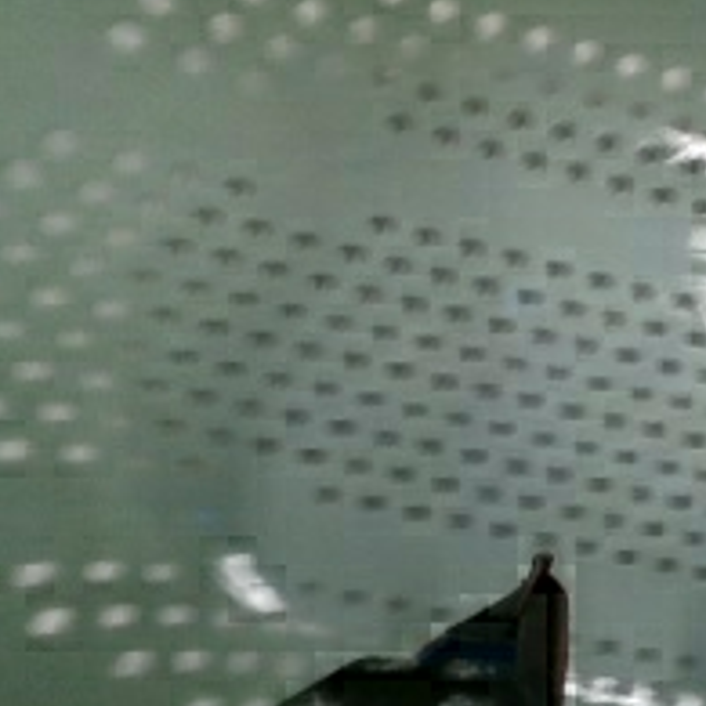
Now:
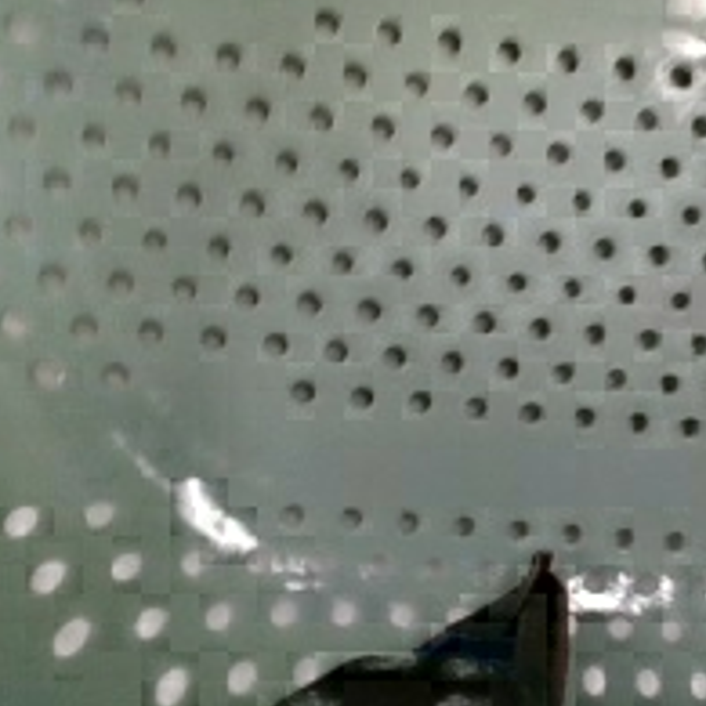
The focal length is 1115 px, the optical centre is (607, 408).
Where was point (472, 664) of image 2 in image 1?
on the gripper
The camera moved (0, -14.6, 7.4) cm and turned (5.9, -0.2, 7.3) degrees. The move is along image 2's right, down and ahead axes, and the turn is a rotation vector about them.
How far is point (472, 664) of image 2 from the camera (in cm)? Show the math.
In image 1: it moves with the camera, so can't triangulate
Depth by eye ≈ 12.3 cm
